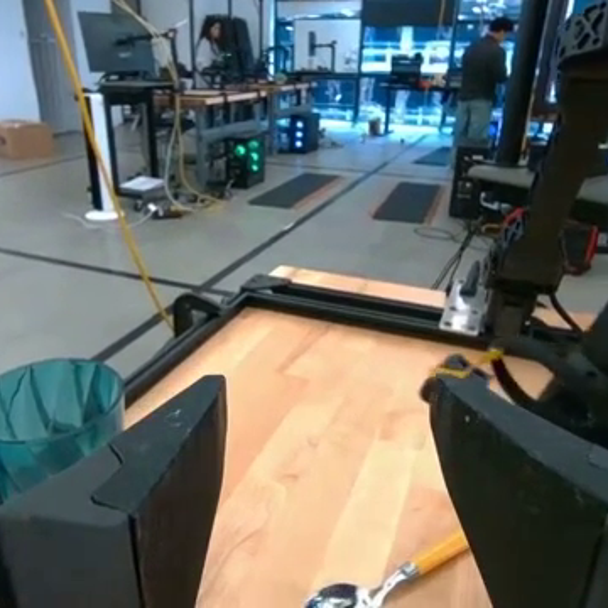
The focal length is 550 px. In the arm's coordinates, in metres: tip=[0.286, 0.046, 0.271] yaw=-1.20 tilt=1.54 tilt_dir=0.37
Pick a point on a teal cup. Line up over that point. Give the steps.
Teal cup: at (46, 407)
Spot straight below the gripper: below the picture
Offset right in the picture ≈ -0.165 m
Offset up in the picture ≈ 0.222 m
Picture right, in the arm's axes = (cos(yaw), sin(yaw)) = (cos(-1.20), sin(-1.20)) = (0.362, -0.932)
Picture up, in the arm's axes = (-sin(yaw), cos(yaw)) = (0.932, 0.362)
Move = offset right × picture right + offset up × picture up = -0.165 × (0.362, -0.932) + 0.222 × (0.932, 0.362) = (0.147, 0.234) m
Goal = tip + move = (0.286, 0.046) + (0.147, 0.234) = (0.433, 0.280) m
Distance to move = √(0.147² + 0.234²) = 0.276 m
Lined up before the move (within 0.02 m)? 0.276 ≥ 0.02, so no
